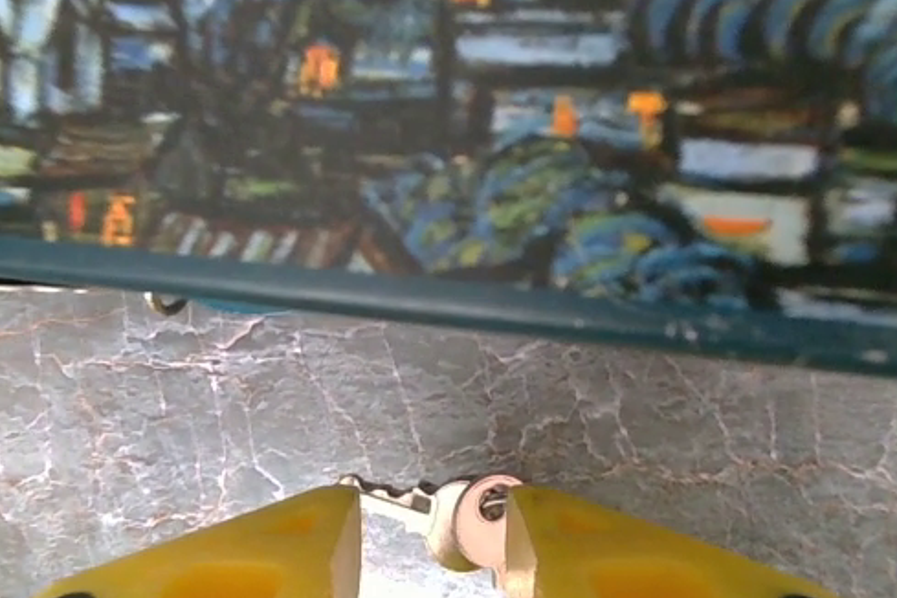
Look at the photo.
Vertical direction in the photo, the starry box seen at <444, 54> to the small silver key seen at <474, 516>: down.
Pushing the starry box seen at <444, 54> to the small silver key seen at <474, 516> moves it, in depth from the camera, farther
